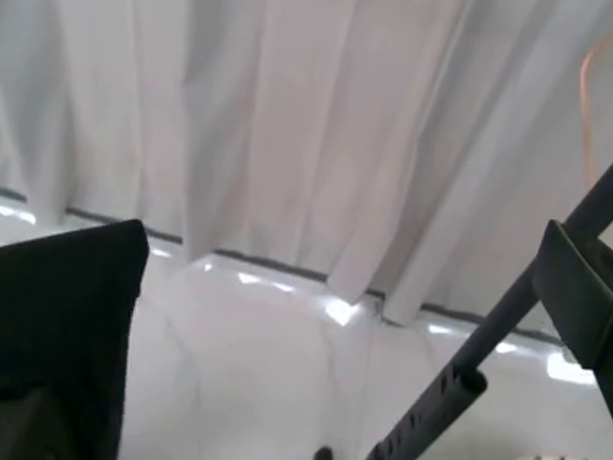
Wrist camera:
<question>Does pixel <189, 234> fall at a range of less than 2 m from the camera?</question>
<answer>Yes</answer>
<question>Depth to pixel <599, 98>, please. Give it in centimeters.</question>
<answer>About 90.5 cm</answer>
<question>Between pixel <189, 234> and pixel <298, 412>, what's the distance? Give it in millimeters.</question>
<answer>About 497 mm</answer>
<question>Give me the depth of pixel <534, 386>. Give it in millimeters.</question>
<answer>About 1313 mm</answer>
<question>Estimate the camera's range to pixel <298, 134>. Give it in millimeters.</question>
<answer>About 1142 mm</answer>
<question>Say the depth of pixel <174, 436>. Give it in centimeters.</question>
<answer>About 105.9 cm</answer>
